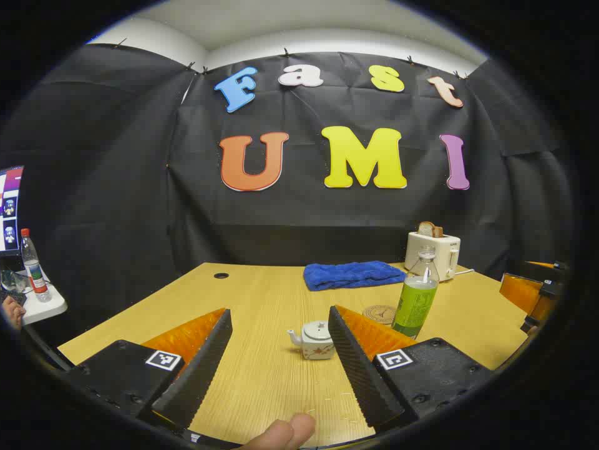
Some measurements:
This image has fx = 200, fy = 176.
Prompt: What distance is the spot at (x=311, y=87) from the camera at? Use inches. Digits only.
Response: 29.0

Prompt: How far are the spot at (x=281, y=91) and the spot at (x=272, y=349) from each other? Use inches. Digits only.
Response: 42.5

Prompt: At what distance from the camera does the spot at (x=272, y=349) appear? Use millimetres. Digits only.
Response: 272

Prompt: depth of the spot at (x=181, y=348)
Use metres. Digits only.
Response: 0.074

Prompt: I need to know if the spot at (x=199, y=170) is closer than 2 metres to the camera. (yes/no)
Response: Yes

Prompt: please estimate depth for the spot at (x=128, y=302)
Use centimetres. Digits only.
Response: 54.0

